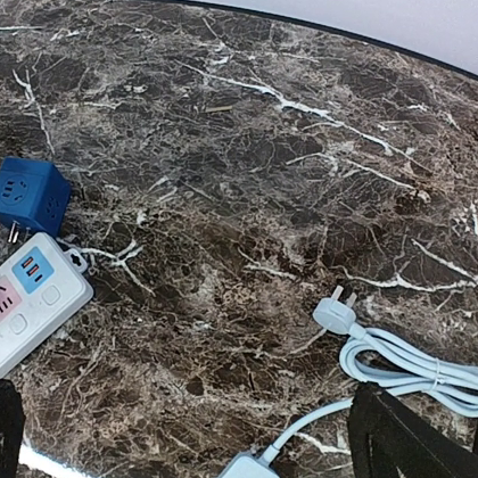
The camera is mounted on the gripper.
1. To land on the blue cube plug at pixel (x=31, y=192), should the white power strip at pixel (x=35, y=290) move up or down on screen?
up
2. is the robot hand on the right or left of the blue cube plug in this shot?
right
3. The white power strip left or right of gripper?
left
